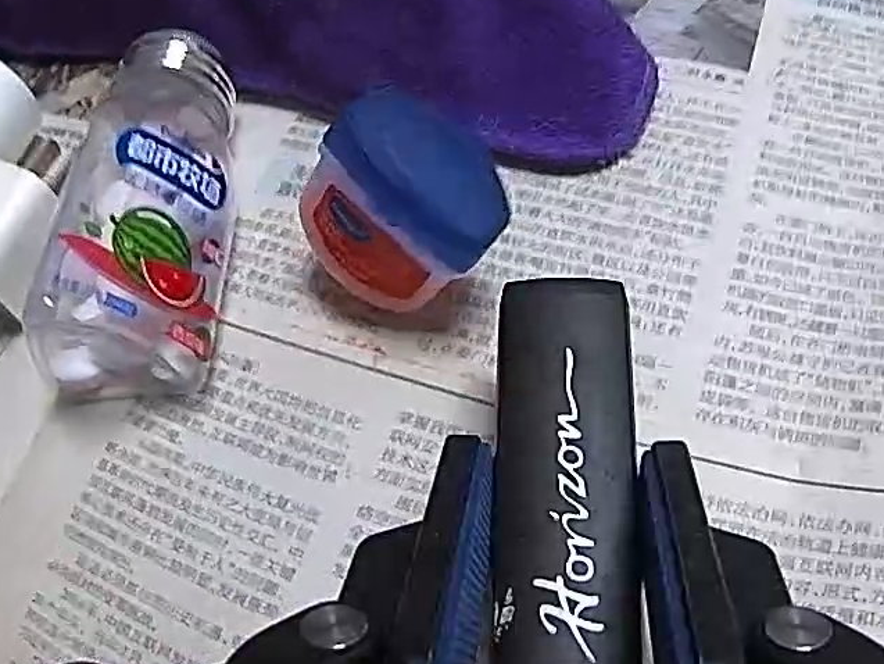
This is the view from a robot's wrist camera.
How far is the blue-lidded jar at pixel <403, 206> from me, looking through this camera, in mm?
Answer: The depth is 146 mm.
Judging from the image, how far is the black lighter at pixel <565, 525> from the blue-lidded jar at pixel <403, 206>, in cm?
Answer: roughly 6.3 cm
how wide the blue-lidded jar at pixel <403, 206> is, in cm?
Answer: 3.6 cm, roughly.
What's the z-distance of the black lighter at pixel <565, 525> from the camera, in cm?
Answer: Maybe 11.0 cm.
